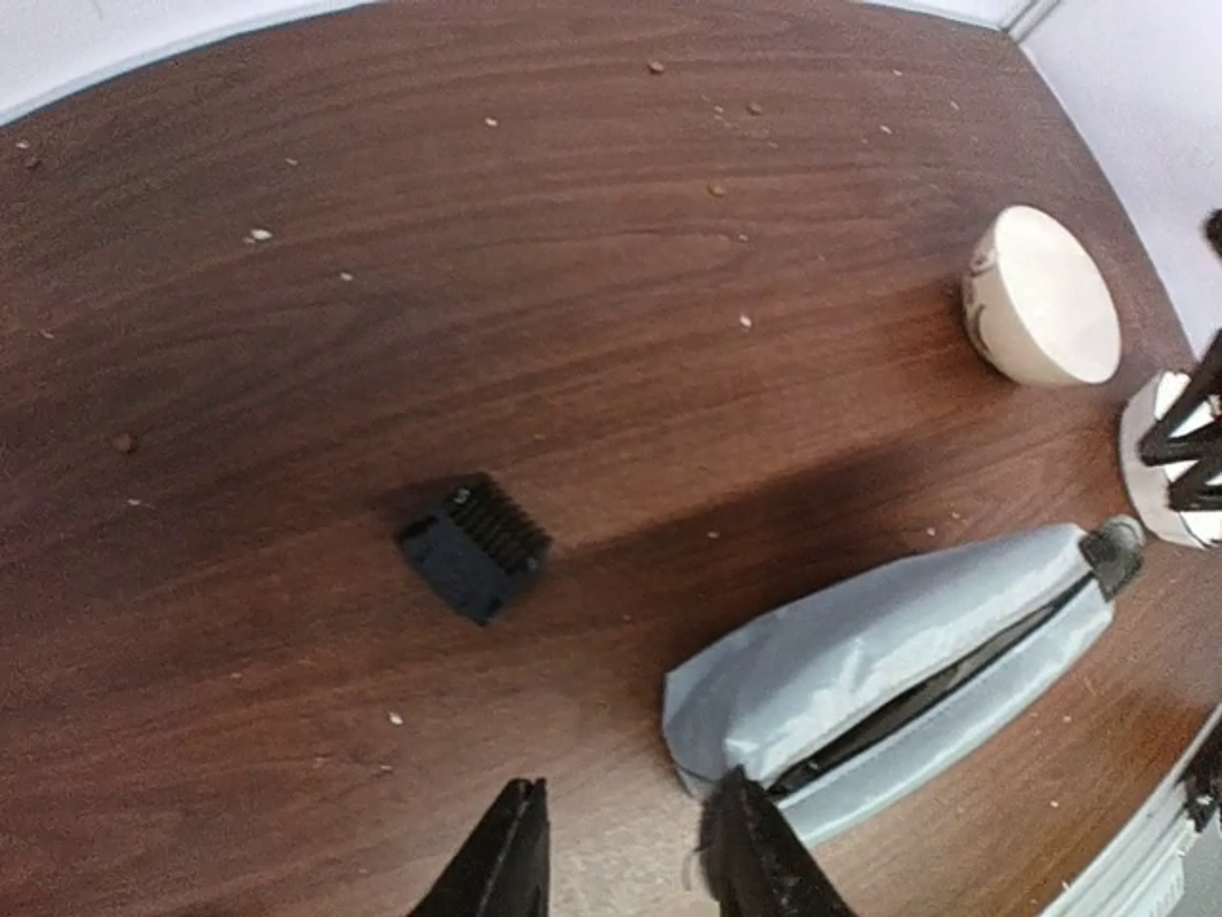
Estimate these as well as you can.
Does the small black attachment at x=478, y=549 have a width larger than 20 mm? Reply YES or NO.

YES

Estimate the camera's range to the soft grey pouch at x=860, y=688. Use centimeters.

~19.0 cm

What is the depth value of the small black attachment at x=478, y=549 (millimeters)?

~257 mm

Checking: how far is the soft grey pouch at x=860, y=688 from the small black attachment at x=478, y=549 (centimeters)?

~15.6 cm

